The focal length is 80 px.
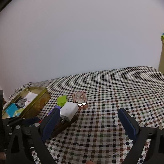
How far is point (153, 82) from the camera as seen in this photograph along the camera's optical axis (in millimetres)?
226

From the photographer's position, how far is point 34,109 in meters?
0.216

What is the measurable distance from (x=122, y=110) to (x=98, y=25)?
0.444 m

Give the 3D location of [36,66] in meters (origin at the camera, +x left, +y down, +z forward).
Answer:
(0.322, -0.113, 0.476)

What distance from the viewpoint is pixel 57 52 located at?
40.4 centimetres

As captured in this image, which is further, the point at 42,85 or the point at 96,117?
the point at 42,85

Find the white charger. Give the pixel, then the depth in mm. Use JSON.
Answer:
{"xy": [69, 111], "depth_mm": 174}

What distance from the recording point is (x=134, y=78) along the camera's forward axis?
291mm

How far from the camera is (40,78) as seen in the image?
0.517 meters

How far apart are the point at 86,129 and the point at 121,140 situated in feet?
0.263

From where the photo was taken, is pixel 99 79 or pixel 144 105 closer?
pixel 144 105

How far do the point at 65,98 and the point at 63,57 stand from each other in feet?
0.890

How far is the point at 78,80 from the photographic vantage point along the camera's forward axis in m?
0.381

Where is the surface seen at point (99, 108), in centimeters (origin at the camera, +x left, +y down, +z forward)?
(-4.7, 7.1, 19.8)

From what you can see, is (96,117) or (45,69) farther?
(45,69)

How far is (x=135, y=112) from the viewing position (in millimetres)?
151

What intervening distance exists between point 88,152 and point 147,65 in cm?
58.3

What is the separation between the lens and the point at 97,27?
35.4cm
